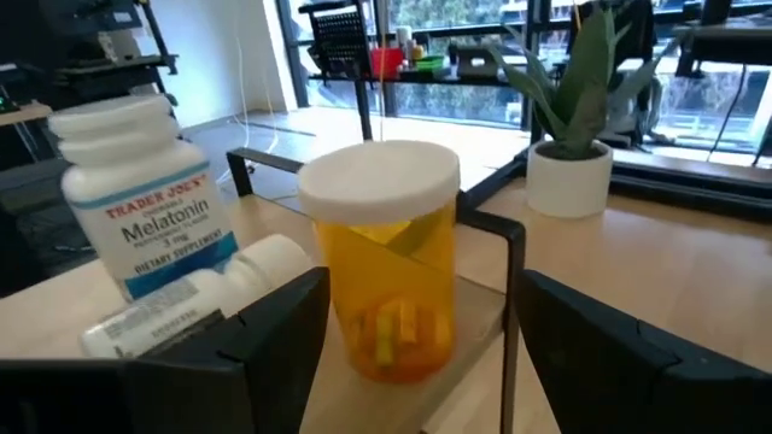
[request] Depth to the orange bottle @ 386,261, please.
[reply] 11.0 cm
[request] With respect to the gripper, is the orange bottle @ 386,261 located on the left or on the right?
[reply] left
